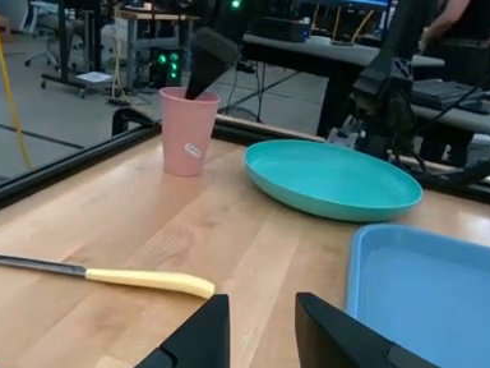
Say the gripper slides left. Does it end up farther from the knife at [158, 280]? no
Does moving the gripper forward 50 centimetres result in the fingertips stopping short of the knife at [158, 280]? no
